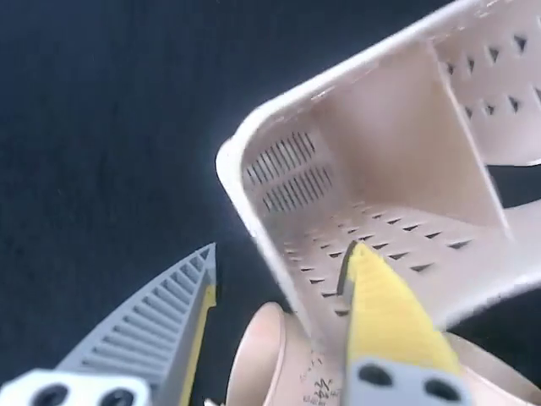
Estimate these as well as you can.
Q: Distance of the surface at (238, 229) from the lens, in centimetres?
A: 24.6 centimetres
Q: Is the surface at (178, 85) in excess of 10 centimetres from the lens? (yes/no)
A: yes
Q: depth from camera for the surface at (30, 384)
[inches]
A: 2.8 inches
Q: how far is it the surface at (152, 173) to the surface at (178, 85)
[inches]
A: 2.2 inches
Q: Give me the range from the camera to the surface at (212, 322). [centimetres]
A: 25.0 centimetres
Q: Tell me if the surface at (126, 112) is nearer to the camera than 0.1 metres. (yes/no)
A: no
